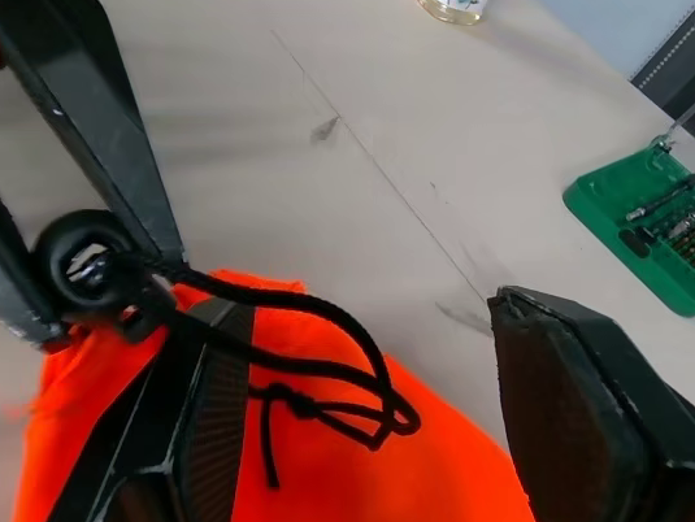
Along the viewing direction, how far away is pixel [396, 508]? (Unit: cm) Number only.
14
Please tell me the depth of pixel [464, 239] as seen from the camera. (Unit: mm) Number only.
277
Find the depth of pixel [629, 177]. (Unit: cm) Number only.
38
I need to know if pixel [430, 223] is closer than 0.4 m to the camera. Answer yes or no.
yes
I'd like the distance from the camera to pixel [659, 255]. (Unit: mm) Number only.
318
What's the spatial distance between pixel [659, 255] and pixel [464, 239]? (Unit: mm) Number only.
135
